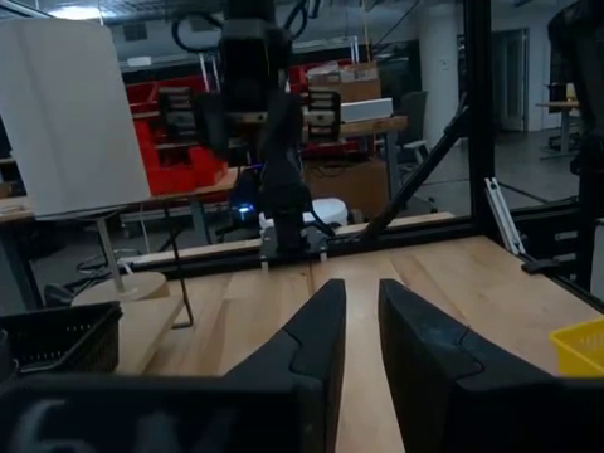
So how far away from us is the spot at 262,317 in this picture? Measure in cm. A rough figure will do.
58 cm
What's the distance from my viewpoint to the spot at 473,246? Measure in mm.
721 mm
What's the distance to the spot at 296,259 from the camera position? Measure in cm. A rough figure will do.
76 cm
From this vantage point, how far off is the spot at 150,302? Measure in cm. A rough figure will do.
59 cm
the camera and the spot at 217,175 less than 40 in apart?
No
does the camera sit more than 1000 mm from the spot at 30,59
No
